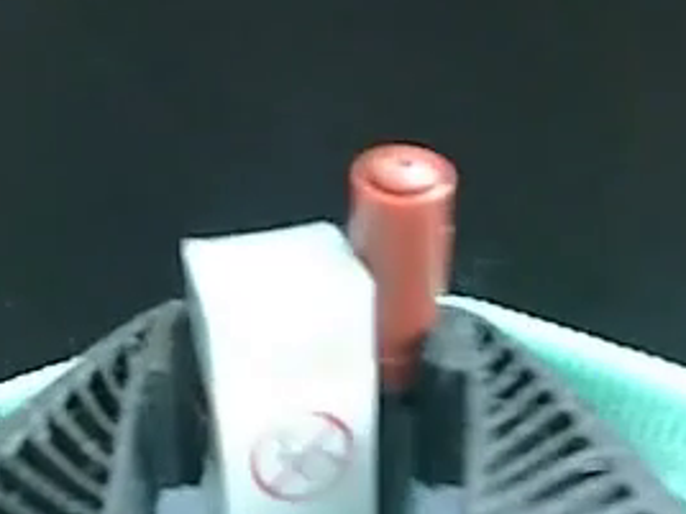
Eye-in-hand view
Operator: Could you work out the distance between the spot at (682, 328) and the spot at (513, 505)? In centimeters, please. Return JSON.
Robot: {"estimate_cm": 28.9}
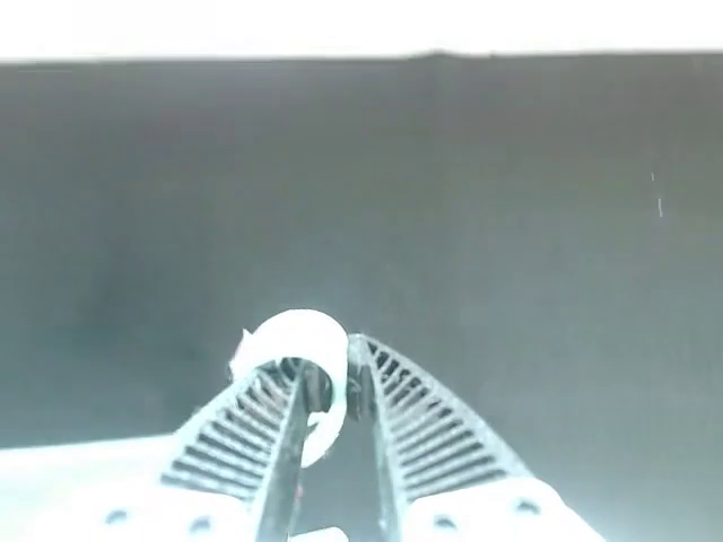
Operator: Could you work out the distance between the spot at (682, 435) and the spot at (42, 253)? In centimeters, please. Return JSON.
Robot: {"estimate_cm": 43.6}
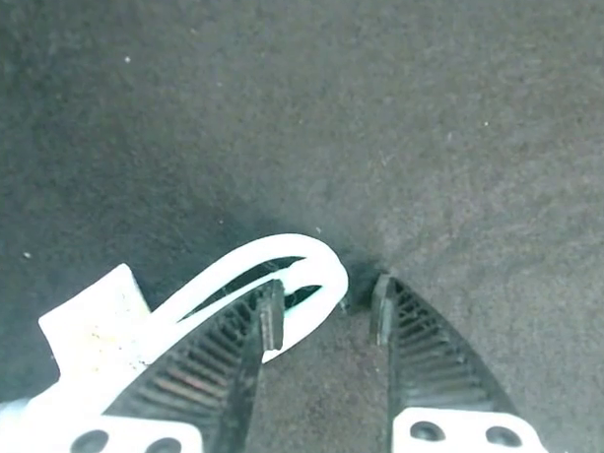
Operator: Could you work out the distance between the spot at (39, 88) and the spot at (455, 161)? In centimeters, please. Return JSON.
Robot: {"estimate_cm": 11.4}
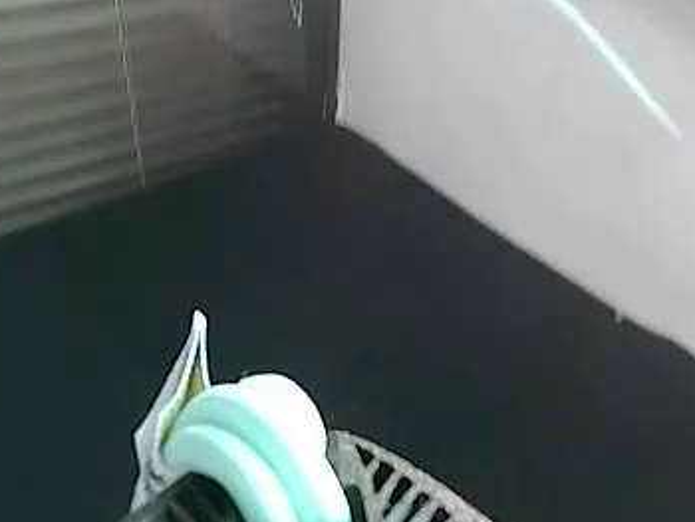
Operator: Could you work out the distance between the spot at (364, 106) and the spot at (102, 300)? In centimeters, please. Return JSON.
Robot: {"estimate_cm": 27.1}
